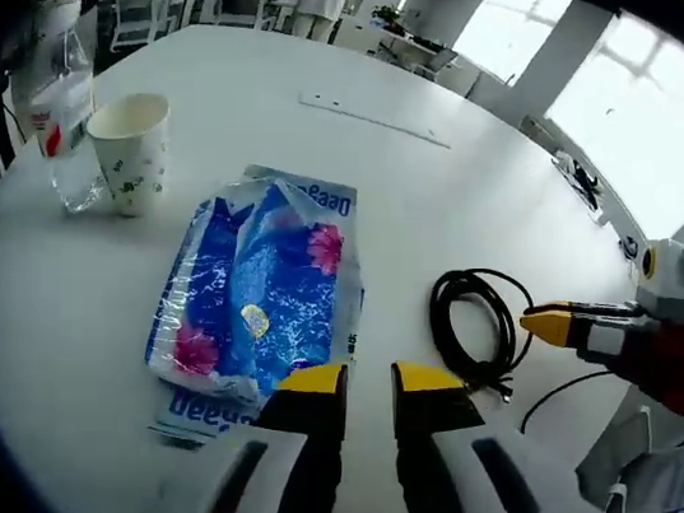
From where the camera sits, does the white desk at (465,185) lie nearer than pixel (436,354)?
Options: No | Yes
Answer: No
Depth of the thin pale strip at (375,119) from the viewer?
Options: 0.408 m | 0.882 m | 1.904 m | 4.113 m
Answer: 0.408 m
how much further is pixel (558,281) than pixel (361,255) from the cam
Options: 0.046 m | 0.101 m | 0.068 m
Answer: 0.101 m
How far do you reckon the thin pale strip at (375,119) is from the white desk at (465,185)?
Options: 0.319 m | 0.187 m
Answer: 0.187 m
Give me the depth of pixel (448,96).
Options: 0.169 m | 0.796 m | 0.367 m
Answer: 0.796 m
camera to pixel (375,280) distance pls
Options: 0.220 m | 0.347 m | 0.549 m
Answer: 0.220 m
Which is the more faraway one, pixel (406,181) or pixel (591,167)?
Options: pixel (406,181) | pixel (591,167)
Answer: pixel (591,167)
